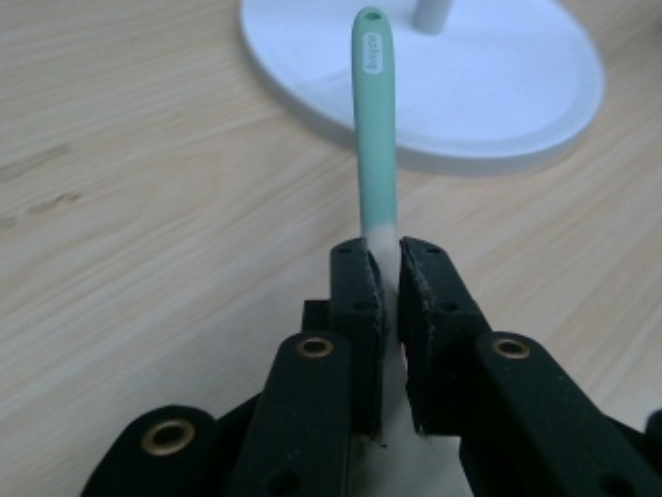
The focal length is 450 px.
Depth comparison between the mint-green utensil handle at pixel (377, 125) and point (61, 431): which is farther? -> Point (61, 431), I'd say.
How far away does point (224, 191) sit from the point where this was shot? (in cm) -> Its depth is about 18.9 cm.
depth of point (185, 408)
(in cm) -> I'd estimate 6.2 cm.
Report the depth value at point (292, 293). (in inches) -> 6.6 in from the camera.
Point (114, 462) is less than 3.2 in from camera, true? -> yes
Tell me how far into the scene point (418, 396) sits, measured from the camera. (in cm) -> I'd say 8.3 cm.
